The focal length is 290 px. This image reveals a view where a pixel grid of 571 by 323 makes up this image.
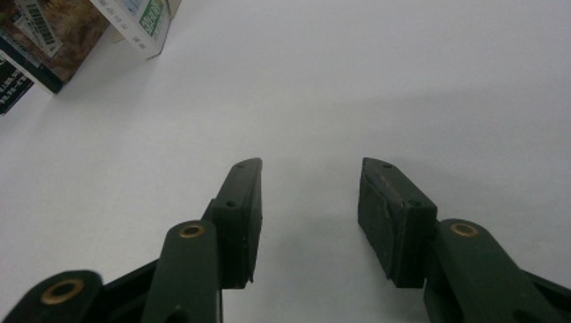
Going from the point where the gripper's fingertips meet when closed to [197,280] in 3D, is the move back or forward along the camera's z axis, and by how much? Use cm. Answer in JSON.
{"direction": "back", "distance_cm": 5.5}

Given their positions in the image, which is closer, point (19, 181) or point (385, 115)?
point (385, 115)

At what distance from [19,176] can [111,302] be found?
0.797 feet

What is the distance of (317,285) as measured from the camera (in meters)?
0.105

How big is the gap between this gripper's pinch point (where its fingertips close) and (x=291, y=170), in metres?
0.023

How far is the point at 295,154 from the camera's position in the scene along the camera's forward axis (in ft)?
0.452

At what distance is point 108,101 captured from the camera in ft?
0.775

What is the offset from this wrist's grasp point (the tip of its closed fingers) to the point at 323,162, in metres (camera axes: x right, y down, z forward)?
(0.008, -0.006, 0.017)

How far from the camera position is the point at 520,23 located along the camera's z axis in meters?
0.126

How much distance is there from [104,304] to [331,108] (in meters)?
0.117

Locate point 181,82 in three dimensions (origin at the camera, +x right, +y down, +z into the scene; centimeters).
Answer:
(-7.4, -5.6, 20.7)

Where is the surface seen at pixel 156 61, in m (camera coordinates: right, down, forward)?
(-0.104, -0.082, 0.237)

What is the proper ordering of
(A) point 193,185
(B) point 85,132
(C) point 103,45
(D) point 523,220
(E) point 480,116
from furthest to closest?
(C) point 103,45
(B) point 85,132
(A) point 193,185
(E) point 480,116
(D) point 523,220

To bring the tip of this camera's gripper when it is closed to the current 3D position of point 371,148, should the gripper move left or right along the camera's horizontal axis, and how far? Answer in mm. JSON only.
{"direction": "right", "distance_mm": 27}

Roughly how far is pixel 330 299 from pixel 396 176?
0.053m

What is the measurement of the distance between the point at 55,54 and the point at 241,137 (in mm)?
229

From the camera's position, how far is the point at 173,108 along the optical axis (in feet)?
0.641

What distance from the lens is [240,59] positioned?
19.3cm

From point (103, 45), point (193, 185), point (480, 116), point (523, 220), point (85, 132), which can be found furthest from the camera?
point (103, 45)

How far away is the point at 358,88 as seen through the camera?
0.143 metres

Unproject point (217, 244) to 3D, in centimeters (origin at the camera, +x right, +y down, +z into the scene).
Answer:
(-1.6, 1.9, 6.8)

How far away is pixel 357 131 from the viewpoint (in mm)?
131

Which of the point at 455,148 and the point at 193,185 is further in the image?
the point at 193,185

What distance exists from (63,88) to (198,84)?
18.0 cm

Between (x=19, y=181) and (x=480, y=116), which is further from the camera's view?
(x=19, y=181)

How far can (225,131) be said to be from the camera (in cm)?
16.4

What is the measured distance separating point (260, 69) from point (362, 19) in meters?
0.066
